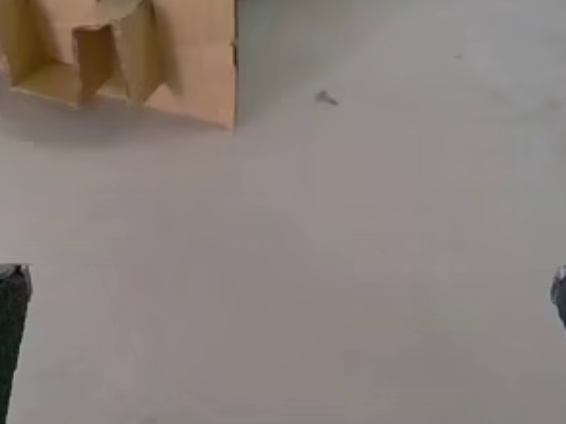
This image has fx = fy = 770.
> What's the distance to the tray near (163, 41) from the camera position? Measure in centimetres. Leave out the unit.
24
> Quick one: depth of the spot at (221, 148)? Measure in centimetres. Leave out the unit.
24
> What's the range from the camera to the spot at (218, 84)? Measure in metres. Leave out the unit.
0.24
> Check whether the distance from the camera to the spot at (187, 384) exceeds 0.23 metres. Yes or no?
No
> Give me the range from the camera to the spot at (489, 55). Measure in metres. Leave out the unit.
0.28
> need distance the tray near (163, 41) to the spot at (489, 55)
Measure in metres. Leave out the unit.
0.12
